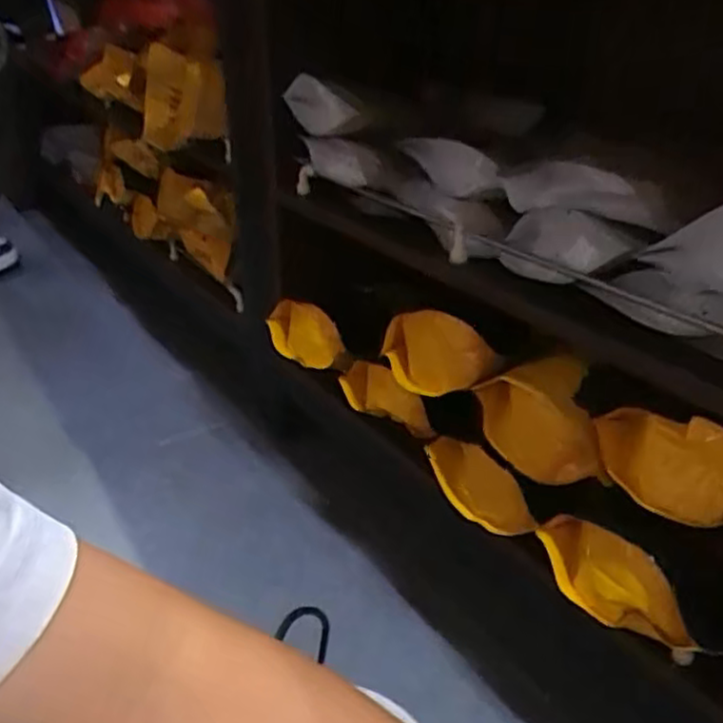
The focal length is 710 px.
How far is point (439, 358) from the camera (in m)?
0.572
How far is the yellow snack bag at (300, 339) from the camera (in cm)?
77.1
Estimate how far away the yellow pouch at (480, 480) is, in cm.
57.7
